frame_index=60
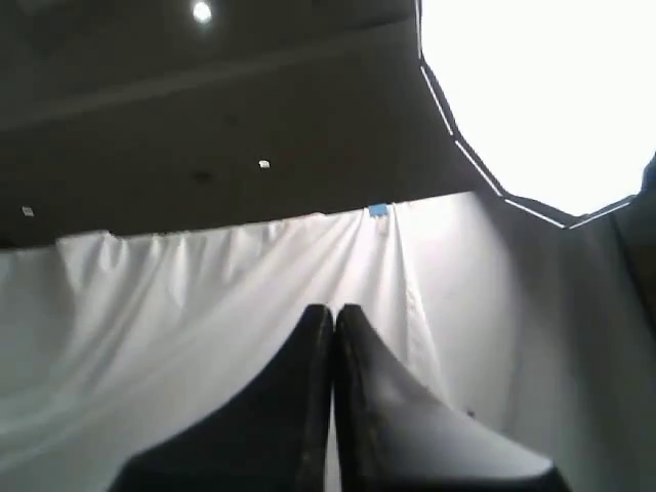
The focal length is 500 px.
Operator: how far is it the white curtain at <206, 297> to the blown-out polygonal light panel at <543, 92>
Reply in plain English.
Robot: The 3D distance between the white curtain at <206, 297> and the blown-out polygonal light panel at <543, 92> comes to 2.9 feet.
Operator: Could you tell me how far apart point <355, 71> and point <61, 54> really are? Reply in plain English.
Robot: Straight-line distance, point <355, 71> to point <61, 54>: 5.9 feet.
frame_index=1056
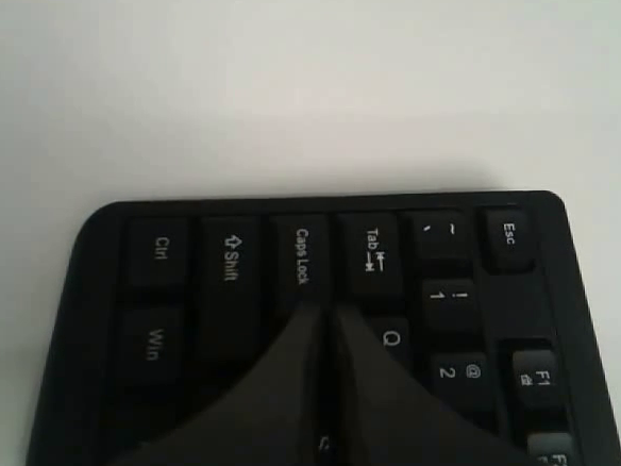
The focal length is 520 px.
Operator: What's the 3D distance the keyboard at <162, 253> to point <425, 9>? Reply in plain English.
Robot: The vector from the keyboard at <162, 253> to point <425, 9> has a length of 0.4 feet.
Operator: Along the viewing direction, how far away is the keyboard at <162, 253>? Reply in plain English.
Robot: The image puts the keyboard at <162, 253> at a depth of 0.5 feet.
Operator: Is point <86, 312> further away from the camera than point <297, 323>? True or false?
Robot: True
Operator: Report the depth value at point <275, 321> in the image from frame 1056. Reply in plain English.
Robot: Along the camera's viewing axis, point <275, 321> in the image from frame 1056 is 0.4 feet out.
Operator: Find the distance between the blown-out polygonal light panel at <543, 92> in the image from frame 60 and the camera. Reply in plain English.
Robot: The blown-out polygonal light panel at <543, 92> in the image from frame 60 appears at a camera distance of 3.0 feet.
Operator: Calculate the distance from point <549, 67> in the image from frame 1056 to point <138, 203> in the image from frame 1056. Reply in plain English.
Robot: Point <549, 67> in the image from frame 1056 and point <138, 203> in the image from frame 1056 sit about 0.5 feet from each other.
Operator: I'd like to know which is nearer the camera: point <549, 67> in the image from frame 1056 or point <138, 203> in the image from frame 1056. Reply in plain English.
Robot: Between point <549, 67> in the image from frame 1056 and point <138, 203> in the image from frame 1056, the one closer to the camera is point <138, 203> in the image from frame 1056.
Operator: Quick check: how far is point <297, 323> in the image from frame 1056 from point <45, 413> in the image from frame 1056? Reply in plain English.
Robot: The segment joining point <297, 323> in the image from frame 1056 and point <45, 413> in the image from frame 1056 has a length of 0.2 feet.
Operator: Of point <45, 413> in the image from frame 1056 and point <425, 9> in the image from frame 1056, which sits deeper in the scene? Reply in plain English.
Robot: Between point <425, 9> in the image from frame 1056 and point <45, 413> in the image from frame 1056, the one that lies farther from the camera is point <425, 9> in the image from frame 1056.
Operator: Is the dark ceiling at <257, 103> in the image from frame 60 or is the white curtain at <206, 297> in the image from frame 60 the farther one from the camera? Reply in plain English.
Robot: Comparing how far the dark ceiling at <257, 103> in the image from frame 60 and the white curtain at <206, 297> in the image from frame 60 are from the camera, the farther is the dark ceiling.
